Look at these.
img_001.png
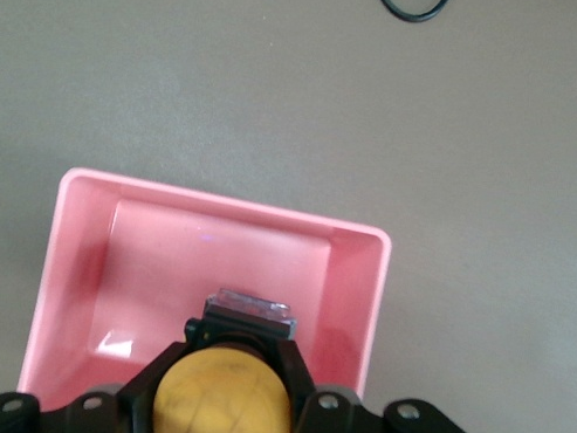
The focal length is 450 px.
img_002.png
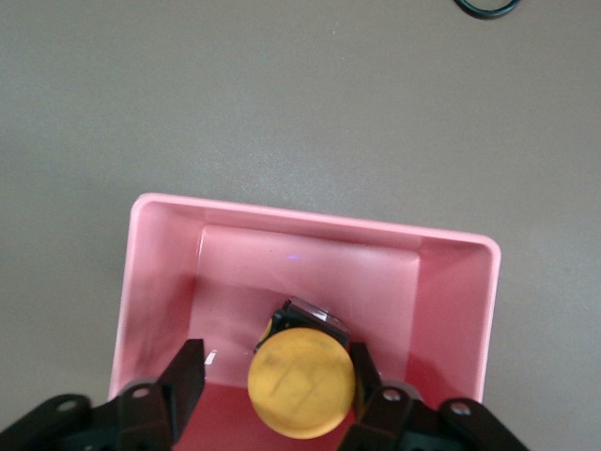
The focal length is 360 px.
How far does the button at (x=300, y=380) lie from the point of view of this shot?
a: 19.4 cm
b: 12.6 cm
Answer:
b
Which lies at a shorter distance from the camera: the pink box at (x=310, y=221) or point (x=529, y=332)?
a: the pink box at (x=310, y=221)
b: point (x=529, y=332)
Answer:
a
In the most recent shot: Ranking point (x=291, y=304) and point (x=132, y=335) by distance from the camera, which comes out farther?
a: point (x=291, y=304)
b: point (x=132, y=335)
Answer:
a
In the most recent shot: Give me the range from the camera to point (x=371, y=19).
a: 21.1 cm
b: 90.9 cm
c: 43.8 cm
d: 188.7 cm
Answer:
a
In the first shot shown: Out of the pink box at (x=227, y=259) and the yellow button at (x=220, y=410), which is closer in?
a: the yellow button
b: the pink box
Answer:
a
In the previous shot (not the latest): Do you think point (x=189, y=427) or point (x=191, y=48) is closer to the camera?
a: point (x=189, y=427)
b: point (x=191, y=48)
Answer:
a
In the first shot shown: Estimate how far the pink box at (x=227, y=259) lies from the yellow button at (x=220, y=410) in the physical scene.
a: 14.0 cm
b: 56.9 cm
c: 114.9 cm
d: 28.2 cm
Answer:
a
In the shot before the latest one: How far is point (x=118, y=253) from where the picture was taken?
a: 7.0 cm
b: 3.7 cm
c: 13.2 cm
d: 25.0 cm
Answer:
d
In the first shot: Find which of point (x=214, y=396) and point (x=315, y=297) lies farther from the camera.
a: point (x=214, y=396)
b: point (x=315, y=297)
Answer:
b
